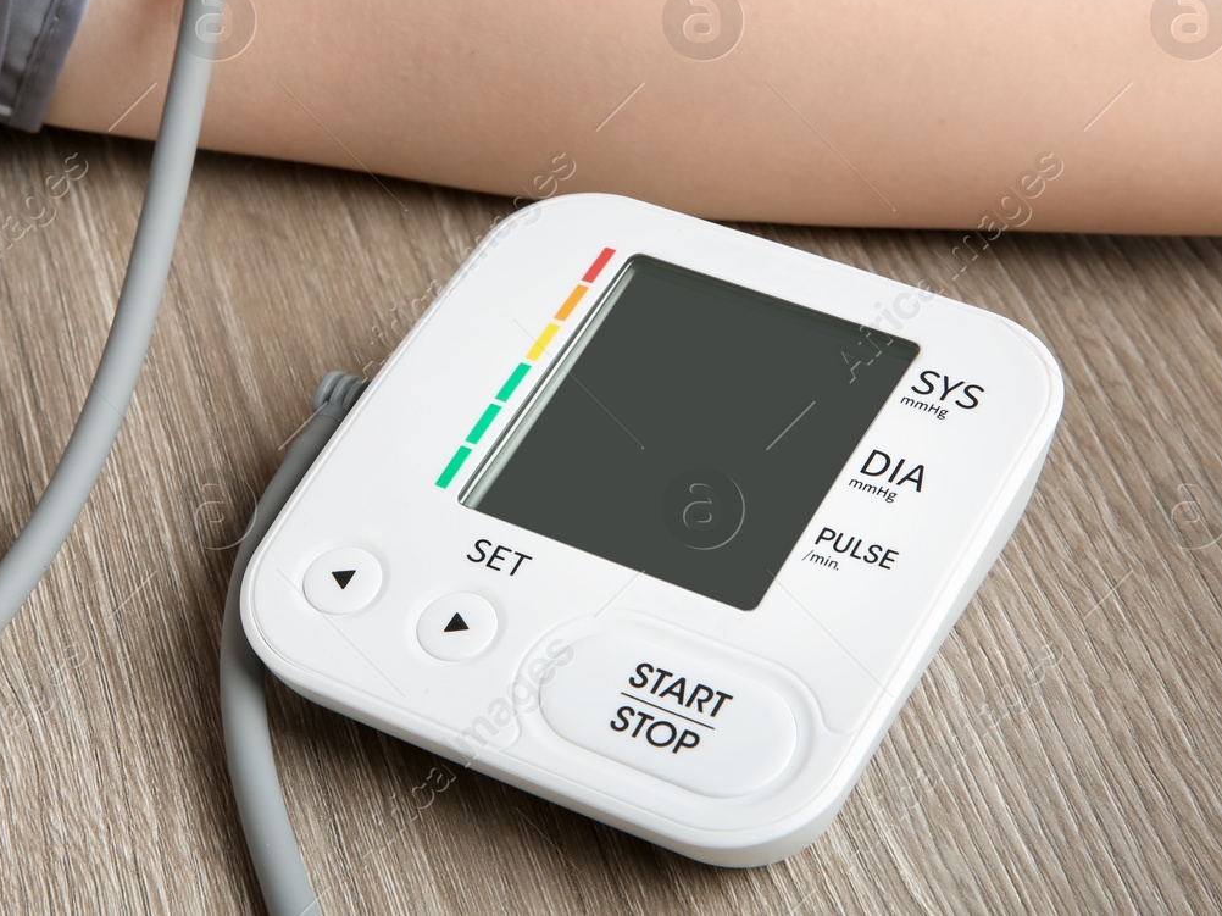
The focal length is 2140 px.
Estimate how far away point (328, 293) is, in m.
0.426
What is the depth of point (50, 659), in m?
0.367
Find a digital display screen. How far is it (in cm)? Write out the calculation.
Pixel: (690, 428)
Endpoints: (472, 506), (917, 347)
Size in the image = √((917 − 472)² + (506 − 347)²) = 473 px
Real size ≈ 8.1 cm
Depth = focal length × real size / size in the image = 2140 × 8.1 / 473 = 36.6 cm
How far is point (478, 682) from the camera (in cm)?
33.7
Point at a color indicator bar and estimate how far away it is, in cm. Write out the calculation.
Pixel: (523, 368)
Endpoints: (439, 486), (611, 248)
Size in the image = √((611 − 439)² + (486 − 248)²) = 294 px
Real size ≈ 5.0 cm
Depth = focal length × real size / size in the image = 2140 × 5.0 / 294 = 36.4 cm
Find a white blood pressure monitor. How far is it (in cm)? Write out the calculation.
Pixel: (657, 522)
Endpoints: (248, 628), (1055, 417)
Size in the image = √((1055 − 248)² + (628 − 417)²) = 834 px
Real size ≈ 13.9 cm
Depth = focal length × real size / size in the image = 2140 × 13.9 / 834 = 35.7 cm
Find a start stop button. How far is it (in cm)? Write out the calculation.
Pixel: (671, 714)
Endpoints: (553, 677), (790, 753)
Size in the image = √((790 − 553)² + (753 − 677)²) = 249 px
Real size ≈ 3.9 cm
Depth = focal length × real size / size in the image = 2140 × 3.9 / 249 = 33.5 cm
